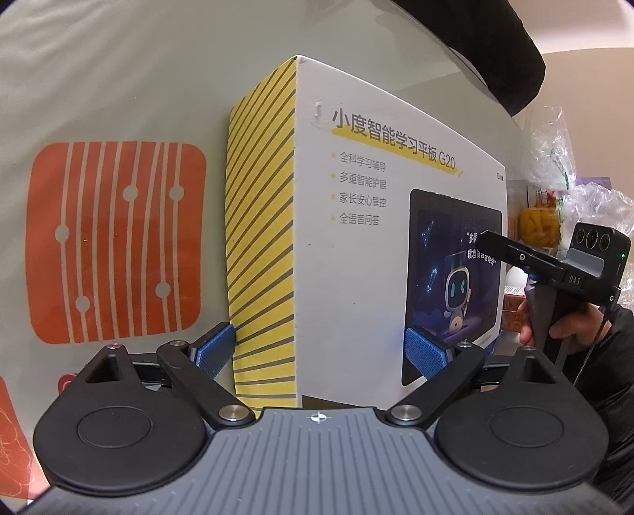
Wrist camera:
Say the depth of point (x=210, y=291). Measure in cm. 15
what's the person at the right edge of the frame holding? It's a black handheld gripper device with a cable attached.
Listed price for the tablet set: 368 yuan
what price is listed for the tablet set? The tablet set is listed at 368 yuan.
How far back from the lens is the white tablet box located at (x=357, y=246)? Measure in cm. 11
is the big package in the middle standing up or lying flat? It's standing upright.
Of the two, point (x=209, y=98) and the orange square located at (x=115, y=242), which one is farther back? point (x=209, y=98)
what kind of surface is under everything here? A pale, glossy tabletop or covering with orange designs
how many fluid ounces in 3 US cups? 24 fluid ounces
